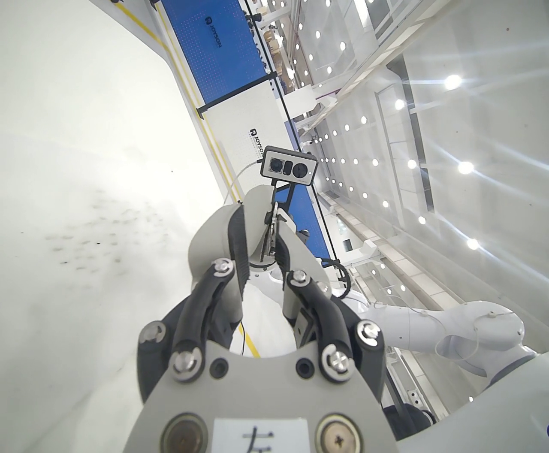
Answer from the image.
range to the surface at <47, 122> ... 0.17 m.
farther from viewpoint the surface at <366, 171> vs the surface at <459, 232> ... The surface at <366, 171>.
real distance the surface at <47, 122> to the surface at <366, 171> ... 6.51 m.
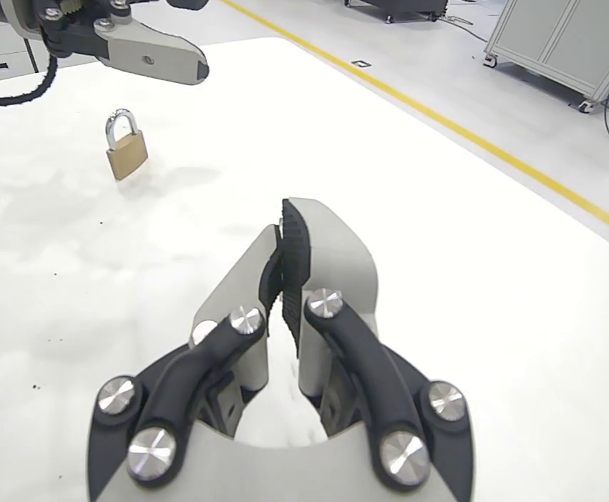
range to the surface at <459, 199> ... 0.37 m.
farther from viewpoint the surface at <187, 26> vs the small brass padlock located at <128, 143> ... The surface at <187, 26>.
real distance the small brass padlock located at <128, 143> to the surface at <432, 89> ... 2.55 m.
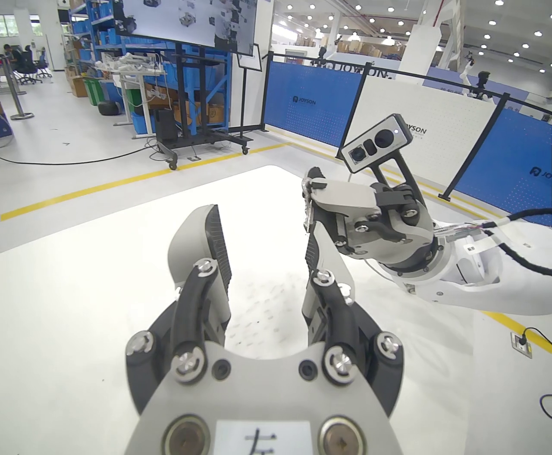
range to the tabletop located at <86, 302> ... 0.25 m.
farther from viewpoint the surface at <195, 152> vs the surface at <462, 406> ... The surface at <195, 152>.
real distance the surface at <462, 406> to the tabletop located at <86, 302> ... 0.48 m.
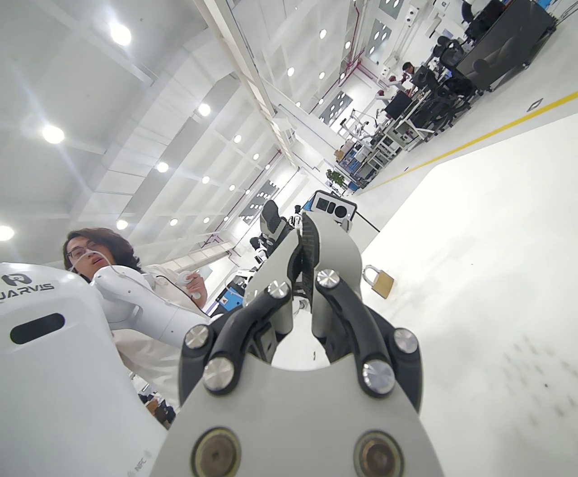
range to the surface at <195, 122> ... 3.58 m.
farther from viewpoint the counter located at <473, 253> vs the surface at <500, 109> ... The surface at <500, 109>.
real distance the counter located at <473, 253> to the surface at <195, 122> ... 4.20 m.
